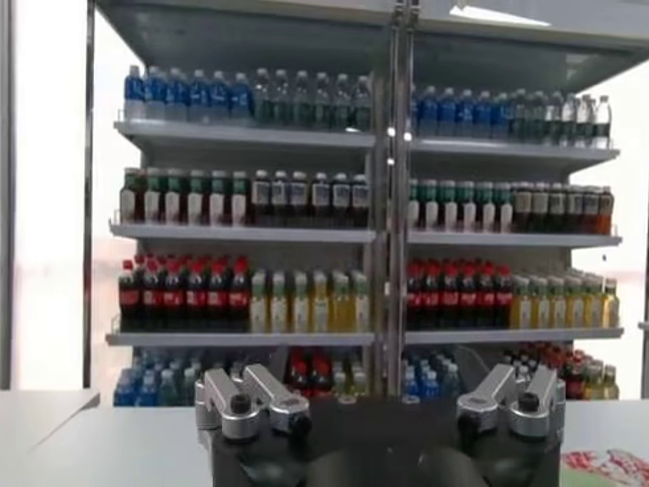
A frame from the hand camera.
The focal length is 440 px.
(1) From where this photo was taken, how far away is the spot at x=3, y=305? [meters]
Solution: That's 2.030 meters.
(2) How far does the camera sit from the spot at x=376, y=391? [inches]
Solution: It's 59.1 inches away.
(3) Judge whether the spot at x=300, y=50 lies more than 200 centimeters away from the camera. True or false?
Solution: false
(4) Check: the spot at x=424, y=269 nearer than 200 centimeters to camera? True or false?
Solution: true
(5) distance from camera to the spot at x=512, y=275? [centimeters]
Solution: That's 164.8 centimeters.
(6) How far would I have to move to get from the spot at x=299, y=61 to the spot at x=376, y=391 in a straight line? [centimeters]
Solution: Looks like 127.1 centimeters.
